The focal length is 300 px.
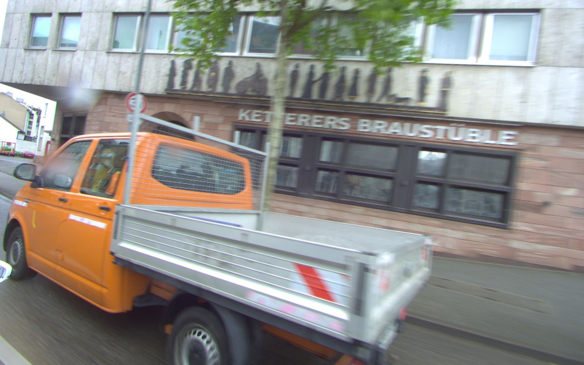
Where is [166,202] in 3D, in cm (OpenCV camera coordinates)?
(-106, 9, 252)

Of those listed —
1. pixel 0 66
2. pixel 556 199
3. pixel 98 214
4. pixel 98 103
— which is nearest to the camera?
pixel 98 214

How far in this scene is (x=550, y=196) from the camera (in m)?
8.46

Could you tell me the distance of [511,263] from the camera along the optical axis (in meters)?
8.61

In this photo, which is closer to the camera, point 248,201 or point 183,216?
point 183,216

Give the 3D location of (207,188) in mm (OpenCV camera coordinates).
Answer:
(-815, -22, 2860)

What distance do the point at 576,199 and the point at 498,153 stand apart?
7.52ft

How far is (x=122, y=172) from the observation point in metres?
3.34

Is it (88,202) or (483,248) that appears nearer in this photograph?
(88,202)

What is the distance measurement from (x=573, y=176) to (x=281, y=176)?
9029 millimetres

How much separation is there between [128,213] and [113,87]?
1214 centimetres

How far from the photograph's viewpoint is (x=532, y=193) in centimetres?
857

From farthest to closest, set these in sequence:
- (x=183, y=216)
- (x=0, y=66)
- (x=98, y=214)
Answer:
(x=0, y=66), (x=98, y=214), (x=183, y=216)

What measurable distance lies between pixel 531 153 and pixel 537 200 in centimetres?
131

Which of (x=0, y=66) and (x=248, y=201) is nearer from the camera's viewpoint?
(x=248, y=201)

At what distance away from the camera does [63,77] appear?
12957 mm

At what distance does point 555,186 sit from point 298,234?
864 centimetres

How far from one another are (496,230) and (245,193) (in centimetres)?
854

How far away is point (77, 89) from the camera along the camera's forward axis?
12.8 meters

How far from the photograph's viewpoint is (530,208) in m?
8.55

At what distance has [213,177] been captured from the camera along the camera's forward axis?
2973 millimetres

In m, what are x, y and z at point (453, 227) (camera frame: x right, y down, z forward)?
(4.82, 1.08, 9.06)

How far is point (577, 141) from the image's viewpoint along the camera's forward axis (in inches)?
329
